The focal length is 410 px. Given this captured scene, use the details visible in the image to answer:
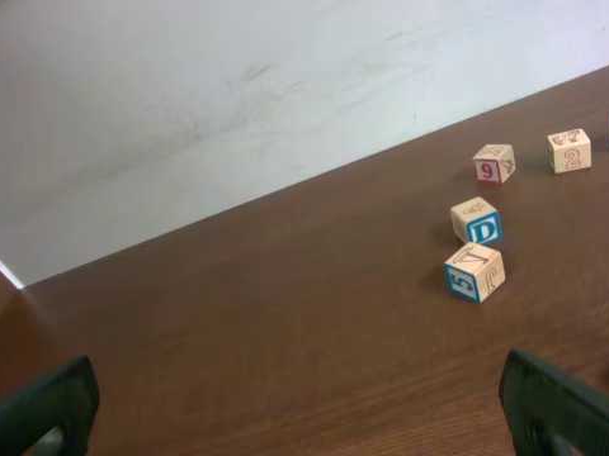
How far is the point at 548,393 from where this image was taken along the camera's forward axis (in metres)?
0.078

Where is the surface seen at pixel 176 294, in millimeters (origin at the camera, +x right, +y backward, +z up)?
(-152, -488, -79)

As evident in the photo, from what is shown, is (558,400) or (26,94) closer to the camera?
(558,400)

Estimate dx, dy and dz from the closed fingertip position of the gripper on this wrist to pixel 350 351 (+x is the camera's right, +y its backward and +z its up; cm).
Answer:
(3.7, -22.3, -6.2)

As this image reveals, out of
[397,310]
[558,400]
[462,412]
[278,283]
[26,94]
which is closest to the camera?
[558,400]

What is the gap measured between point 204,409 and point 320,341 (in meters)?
0.106

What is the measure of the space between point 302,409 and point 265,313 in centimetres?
12.1

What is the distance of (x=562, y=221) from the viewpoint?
0.351m

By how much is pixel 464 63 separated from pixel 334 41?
182 millimetres

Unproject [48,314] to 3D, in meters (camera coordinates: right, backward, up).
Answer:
(-0.359, -0.570, -0.122)

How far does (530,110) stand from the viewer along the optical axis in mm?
545

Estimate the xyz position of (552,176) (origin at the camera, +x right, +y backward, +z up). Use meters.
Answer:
(0.246, -0.407, 0.051)

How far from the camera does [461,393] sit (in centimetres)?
25.8

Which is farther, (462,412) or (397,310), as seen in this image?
(397,310)

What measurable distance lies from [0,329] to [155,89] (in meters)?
0.418

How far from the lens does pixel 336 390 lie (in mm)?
294

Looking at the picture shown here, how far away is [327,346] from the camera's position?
331mm

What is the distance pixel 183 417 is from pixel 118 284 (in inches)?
12.01

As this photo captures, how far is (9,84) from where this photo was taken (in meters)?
0.550

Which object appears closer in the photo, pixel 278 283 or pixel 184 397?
pixel 184 397

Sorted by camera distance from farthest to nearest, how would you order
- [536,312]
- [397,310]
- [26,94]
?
1. [26,94]
2. [397,310]
3. [536,312]

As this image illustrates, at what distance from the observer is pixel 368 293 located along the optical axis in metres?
0.366

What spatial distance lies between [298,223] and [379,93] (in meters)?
0.221

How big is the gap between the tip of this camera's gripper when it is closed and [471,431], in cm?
19.1

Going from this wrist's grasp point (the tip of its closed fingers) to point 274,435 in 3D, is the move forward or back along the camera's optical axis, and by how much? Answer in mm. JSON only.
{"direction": "forward", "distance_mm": 186}

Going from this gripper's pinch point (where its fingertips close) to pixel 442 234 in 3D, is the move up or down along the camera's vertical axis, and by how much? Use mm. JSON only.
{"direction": "up", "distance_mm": 27}

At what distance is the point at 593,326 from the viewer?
26.2cm
